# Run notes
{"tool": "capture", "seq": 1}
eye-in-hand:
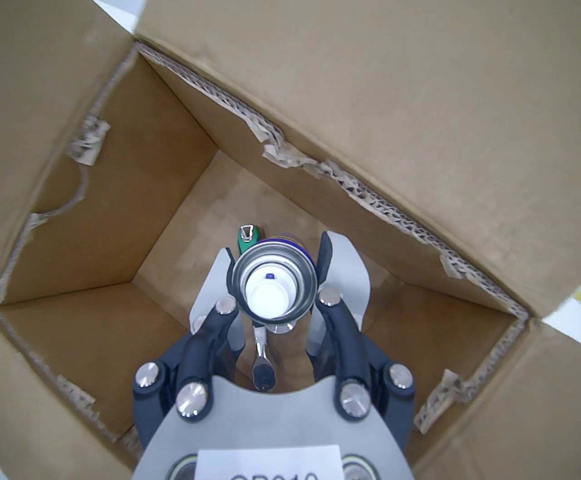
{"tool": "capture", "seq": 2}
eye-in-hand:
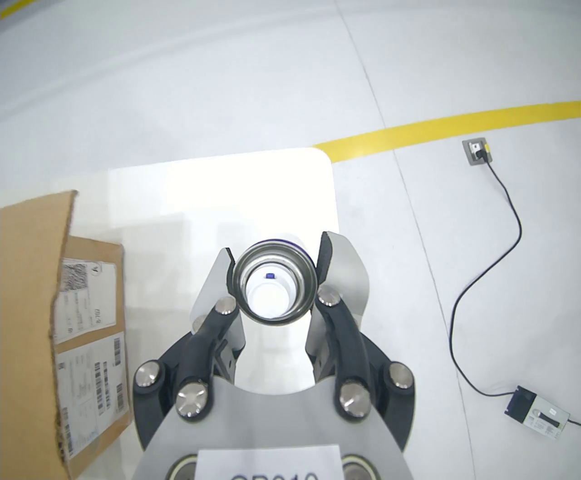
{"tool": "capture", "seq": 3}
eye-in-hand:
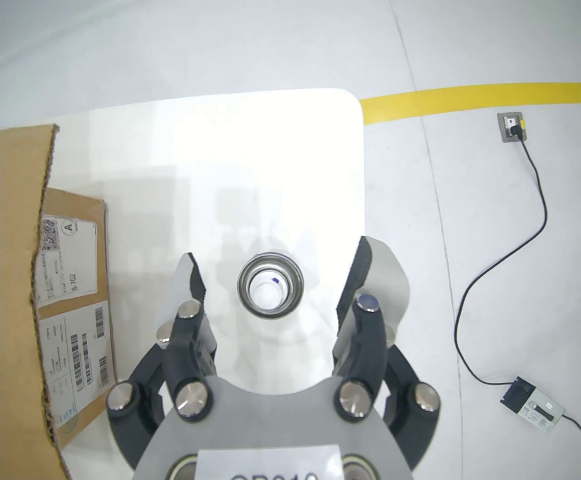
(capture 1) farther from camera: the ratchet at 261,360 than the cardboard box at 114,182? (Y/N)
Y.

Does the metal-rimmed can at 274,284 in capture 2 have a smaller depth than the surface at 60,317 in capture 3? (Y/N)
Y.

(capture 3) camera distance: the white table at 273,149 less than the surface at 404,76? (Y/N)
Y.

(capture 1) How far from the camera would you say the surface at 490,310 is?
Approximately 5.1 inches.

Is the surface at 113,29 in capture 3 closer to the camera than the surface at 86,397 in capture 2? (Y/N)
N.

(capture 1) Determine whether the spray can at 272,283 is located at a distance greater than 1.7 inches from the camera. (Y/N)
Y.

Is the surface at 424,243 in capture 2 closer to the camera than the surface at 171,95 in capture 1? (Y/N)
N.

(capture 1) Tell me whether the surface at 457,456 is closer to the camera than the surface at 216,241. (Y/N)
Y.

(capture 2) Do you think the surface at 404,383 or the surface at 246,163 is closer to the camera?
The surface at 404,383.

